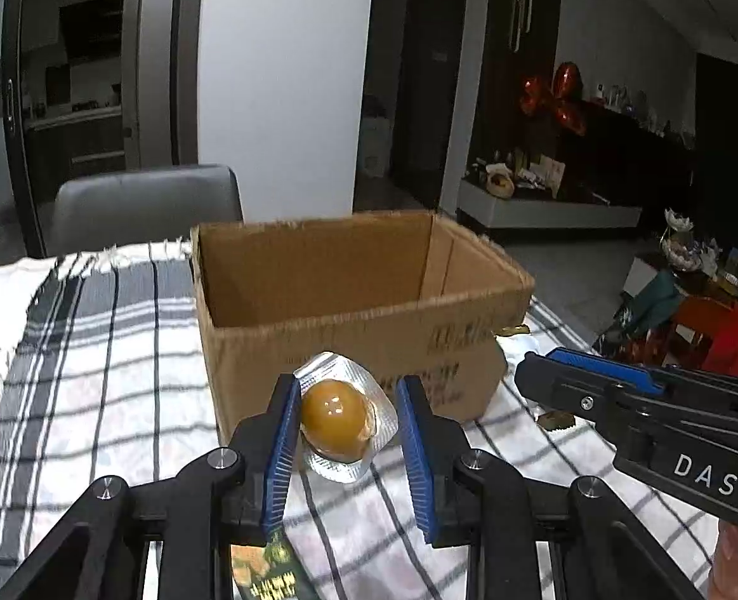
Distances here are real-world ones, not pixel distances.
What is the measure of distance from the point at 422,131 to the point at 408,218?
298.2 centimetres

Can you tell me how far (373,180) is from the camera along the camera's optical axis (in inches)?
140.85

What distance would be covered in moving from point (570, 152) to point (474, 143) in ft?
2.72

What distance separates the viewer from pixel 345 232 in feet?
1.14

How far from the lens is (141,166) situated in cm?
132.6

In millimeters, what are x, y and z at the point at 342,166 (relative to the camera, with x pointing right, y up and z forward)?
(-99, 511, 1429)

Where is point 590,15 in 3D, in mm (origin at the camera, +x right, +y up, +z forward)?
(1798, 2207, 2093)

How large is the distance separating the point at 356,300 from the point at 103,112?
125.27 inches

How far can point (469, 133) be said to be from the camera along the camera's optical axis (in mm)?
2432

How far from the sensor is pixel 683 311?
0.51 meters

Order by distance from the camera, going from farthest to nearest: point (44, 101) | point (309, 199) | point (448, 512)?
point (44, 101), point (309, 199), point (448, 512)

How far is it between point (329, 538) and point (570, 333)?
40.8 cm

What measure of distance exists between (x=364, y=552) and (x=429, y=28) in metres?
3.37

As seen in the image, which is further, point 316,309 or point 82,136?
point 82,136

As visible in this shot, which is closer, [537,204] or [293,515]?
[293,515]

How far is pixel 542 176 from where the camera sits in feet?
8.10

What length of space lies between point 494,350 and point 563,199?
8.835 ft

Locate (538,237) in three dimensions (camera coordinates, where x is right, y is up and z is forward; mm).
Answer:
(1291, 462, 2745)

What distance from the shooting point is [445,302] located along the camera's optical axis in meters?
0.24

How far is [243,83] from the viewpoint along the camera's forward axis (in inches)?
44.10

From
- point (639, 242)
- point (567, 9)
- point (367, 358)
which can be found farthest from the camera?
point (639, 242)

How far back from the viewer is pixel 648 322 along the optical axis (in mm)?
536

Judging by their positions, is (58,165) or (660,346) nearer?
(660,346)
